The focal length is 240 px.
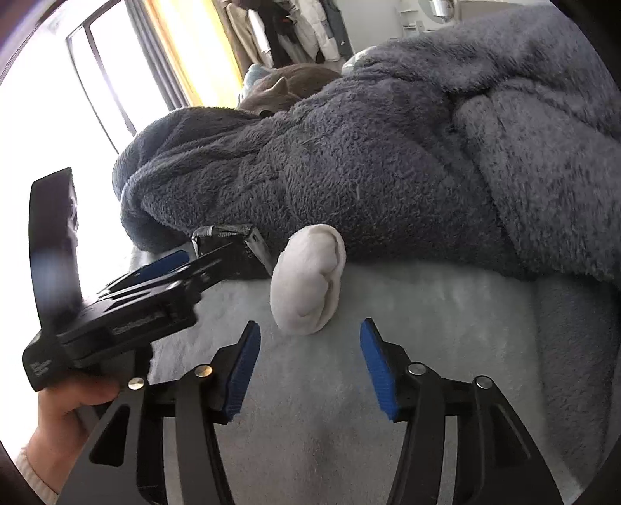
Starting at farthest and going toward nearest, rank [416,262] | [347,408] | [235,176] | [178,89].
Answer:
1. [178,89]
2. [235,176]
3. [416,262]
4. [347,408]

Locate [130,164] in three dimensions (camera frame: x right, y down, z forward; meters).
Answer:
(-0.277, -0.149, 0.267)

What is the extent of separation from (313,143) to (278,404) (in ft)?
0.691

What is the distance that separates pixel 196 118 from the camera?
285 mm

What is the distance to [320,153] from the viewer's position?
0.622 ft

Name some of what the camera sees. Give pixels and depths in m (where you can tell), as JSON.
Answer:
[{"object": "black packet", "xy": [249, 264], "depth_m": 0.206}, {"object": "white wad", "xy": [311, 280], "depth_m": 0.135}, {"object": "window", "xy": [97, 97]}]

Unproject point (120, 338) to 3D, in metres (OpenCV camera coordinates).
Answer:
(-0.088, 0.035, 0.080)

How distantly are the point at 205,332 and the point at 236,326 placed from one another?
0.031 metres

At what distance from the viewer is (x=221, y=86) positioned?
4.391ft

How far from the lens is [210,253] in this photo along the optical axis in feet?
0.441

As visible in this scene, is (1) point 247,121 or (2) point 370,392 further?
(1) point 247,121

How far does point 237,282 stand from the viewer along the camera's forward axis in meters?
0.219

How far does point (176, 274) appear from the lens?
0.110 m

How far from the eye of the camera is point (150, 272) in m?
0.177

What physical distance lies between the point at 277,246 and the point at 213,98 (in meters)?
1.815

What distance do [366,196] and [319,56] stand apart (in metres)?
2.014

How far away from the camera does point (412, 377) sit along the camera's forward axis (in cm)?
7.1

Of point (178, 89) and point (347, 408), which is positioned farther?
point (178, 89)
